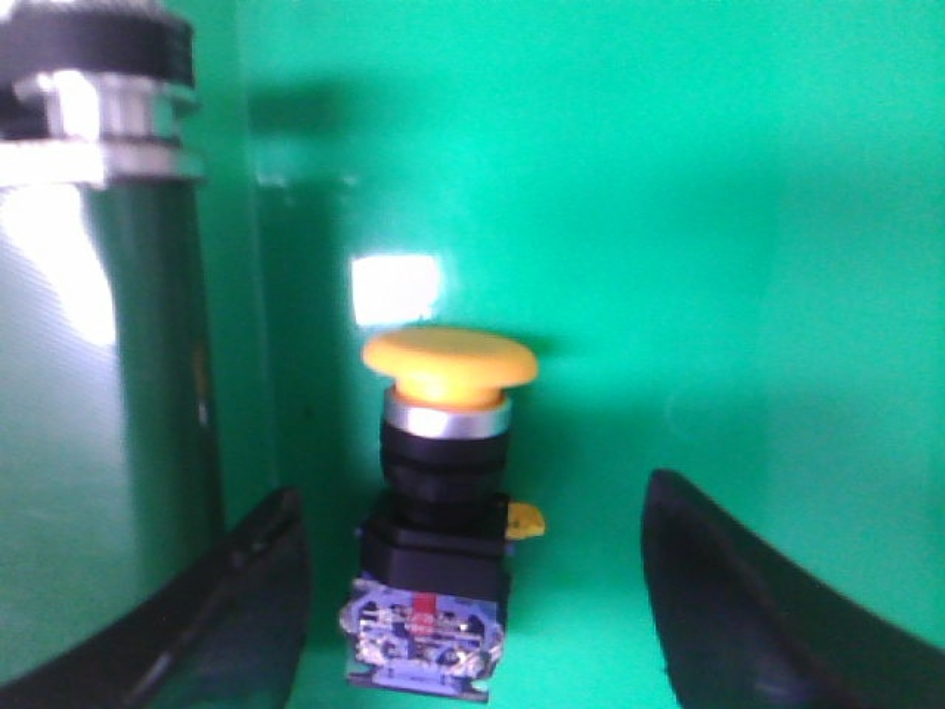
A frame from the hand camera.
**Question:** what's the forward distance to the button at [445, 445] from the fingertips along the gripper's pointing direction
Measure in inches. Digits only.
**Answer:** 1.4

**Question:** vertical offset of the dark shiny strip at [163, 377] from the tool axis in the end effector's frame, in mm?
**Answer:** up by 23

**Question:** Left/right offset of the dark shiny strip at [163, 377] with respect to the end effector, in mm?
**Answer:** left by 53

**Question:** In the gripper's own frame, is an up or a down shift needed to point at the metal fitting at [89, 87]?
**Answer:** up

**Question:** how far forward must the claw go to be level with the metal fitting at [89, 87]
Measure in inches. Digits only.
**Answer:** 0.7

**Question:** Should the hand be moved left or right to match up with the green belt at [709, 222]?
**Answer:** right

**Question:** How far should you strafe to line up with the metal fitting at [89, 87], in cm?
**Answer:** left by 6.0

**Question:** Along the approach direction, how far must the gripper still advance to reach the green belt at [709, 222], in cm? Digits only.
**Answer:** 7.6

